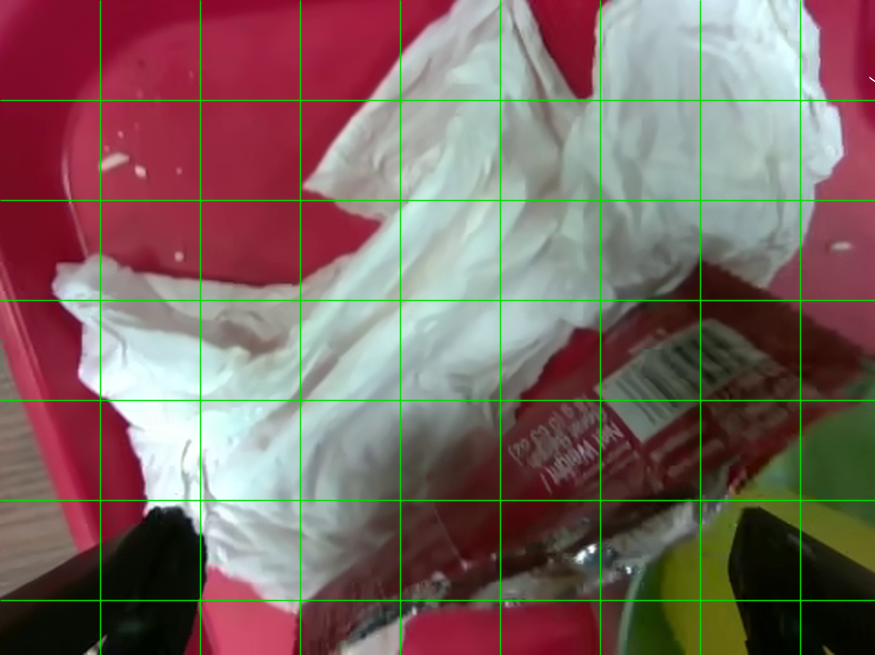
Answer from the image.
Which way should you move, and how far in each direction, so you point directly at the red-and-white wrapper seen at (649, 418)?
Right 3.6 cm and up 0.5 cm
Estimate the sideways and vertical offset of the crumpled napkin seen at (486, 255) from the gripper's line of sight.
Right 0.5 cm and up 2.9 cm
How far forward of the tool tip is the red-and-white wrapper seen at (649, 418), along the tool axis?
2.6 cm
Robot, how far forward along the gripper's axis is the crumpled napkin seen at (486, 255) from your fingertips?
5.3 cm
